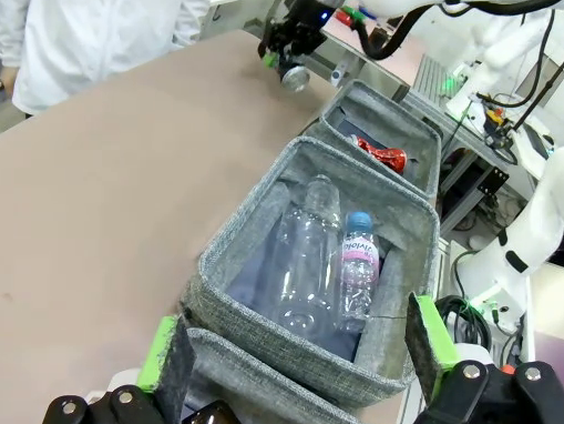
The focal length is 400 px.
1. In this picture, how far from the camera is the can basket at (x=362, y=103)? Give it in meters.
roughly 0.813 meters
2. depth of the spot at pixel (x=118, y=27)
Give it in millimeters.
roughly 651 millimeters
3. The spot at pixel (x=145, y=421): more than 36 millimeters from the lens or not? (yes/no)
yes
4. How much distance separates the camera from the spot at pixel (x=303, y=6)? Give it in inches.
roughly 25.6 inches
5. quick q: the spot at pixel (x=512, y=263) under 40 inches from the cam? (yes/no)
yes
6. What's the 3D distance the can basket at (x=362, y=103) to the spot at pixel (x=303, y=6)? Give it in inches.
roughly 9.9 inches
